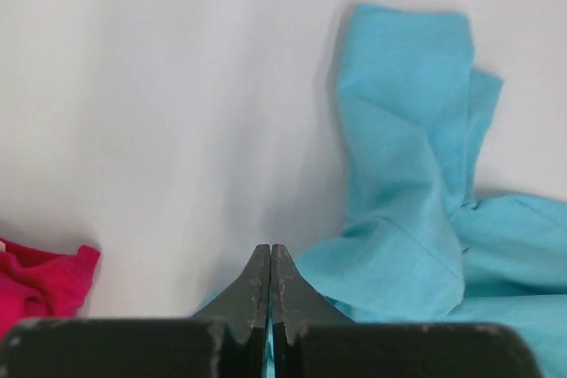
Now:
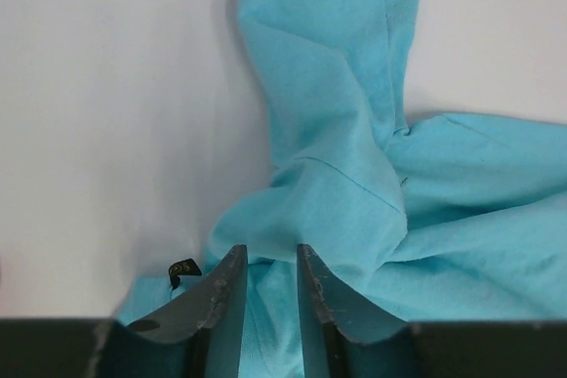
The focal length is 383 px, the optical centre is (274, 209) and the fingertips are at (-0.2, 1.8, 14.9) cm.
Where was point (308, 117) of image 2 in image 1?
[387, 182]
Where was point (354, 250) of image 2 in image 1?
[412, 305]
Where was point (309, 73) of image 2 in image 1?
[393, 144]
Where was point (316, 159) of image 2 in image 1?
[390, 220]
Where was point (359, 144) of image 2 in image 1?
[429, 211]
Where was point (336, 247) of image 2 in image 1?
[396, 300]
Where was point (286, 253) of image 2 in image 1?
[352, 297]
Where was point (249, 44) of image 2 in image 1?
[342, 114]
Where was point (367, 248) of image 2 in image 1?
[424, 306]
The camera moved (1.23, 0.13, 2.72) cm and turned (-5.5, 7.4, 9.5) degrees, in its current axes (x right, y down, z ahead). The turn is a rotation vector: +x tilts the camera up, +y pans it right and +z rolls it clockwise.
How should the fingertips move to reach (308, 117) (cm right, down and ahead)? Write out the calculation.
Match in image 1: (387, 182)
Lens distortion: small
Without the rotation = (387, 182) rotated by (5.5, -7.4, -9.5) degrees = (327, 132)
Disparity in x = 327 - 308 = 19 px
Pixels from centre = 327 - 274 = 53 px
Depth = (focal length × move right - pixels from centre × move ahead) / disparity = (383 × 1.23 - 53 × 2.72) / 19 = (471.09 - 144.16) / 19 = 326.93 / 19 = 17.2 cm
Right of the camera = (x - centre x) × depth / focal length = (308 - 274) × 17.2 / 383 = 1.5 cm
Down from the camera = (y - centre y) × depth / focal length = (117 - 209) × 17.2 / 383 = -4.1 cm
From the fingertips = (right, down, depth) - fingertips = (1.5, -4.1, 17.2) - (-0.2, 1.8, 14.9) = (1.7, -5.9, 2.3) cm
Is that point where the fingertips would close? no
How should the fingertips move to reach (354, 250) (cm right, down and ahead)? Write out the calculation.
Match in image 1: (412, 305)
Lens distortion: small, but the parallax is too slight for a reliable depth
Depth by eye ≈ 16.4 cm
Right of the camera = (x - centre x) × depth / focal length = (354 - 274) × 16.4 / 383 = 3.4 cm
Down from the camera = (y - centre y) × depth / focal length = (250 - 209) × 16.4 / 383 = 1.8 cm
From the fingertips = (right, down, depth) - fingertips = (3.4, 1.8, 16.4) - (-0.2, 1.8, 14.9) = (3.6, 0.0, 1.5) cm
Is that point where the fingertips would close? maybe
